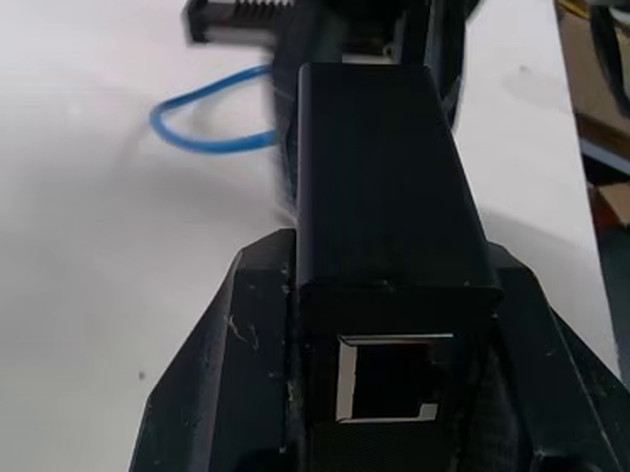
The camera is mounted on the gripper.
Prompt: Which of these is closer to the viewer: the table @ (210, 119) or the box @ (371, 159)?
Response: The box

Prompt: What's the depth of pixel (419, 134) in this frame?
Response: 8.5 cm

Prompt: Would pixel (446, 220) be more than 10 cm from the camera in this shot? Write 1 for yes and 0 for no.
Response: 0

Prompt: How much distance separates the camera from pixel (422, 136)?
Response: 8.5 cm

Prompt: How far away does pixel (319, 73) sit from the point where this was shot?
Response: 9.9 cm

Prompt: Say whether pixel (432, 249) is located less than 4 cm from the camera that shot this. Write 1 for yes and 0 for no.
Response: 0

